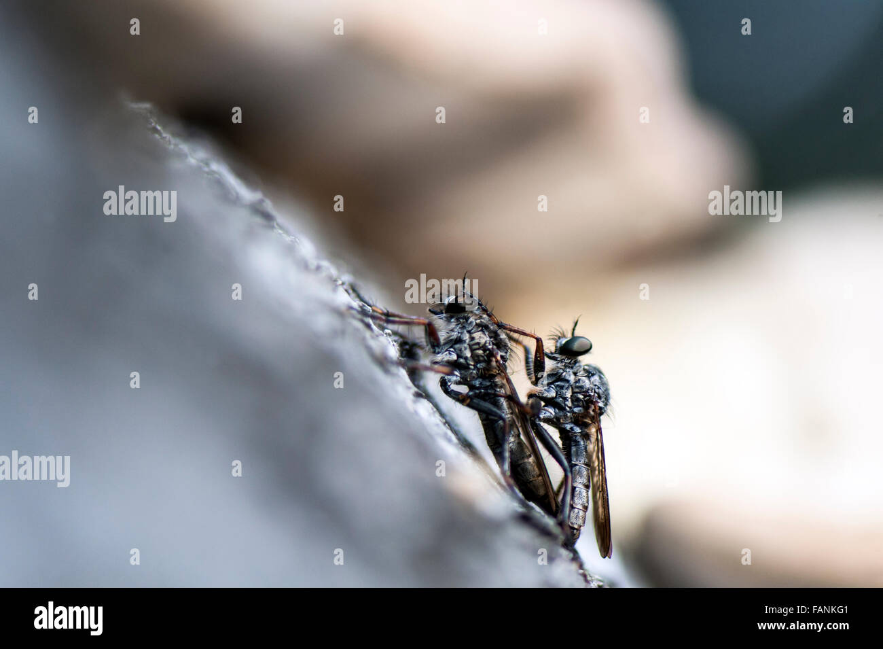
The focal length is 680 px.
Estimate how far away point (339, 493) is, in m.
0.030
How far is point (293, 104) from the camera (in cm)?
5.2
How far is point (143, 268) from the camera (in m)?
0.030
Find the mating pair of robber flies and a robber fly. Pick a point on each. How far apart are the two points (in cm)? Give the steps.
Mating pair of robber flies: at (520, 421), depth ≈ 4.2 cm
Robber fly: at (485, 387), depth ≈ 4.2 cm
Difference in the image plane ≈ 0.3 cm
Depth difference = 4.2 - 4.2 = 0.0 cm
Total distance = √(difference in the image plane² + depth difference²) = √(0.3² + 0.0²) = 0.3 cm
